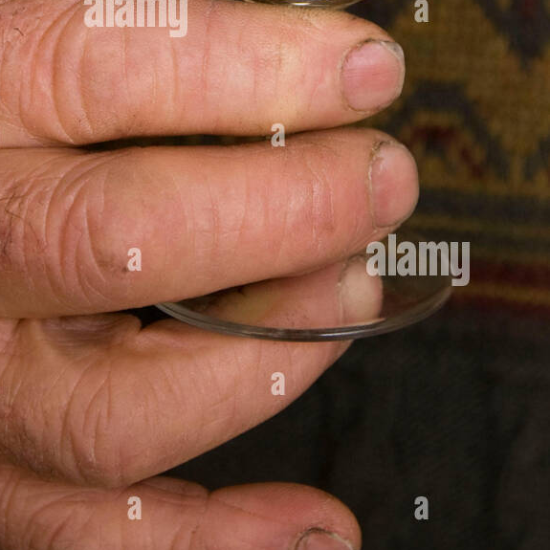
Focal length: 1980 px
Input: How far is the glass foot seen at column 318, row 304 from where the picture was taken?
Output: It's 37.8 cm away.
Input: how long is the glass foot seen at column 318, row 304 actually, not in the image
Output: It measures roughly 5.6 cm.
